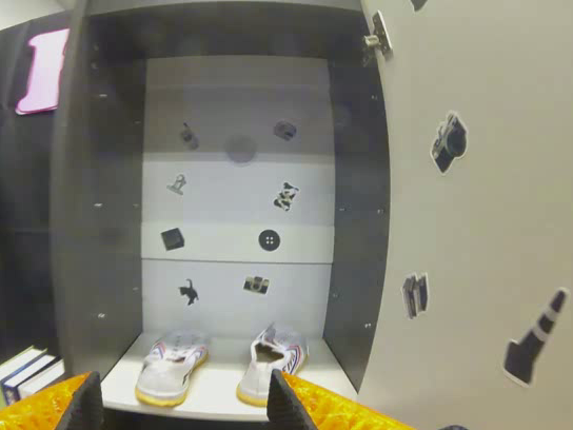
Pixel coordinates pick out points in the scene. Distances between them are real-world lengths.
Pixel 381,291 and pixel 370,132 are 22.1 centimeters apart.
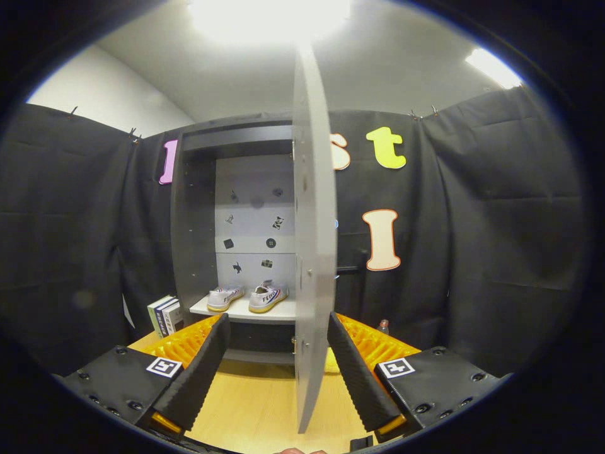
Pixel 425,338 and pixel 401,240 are 60.1 centimeters apart.
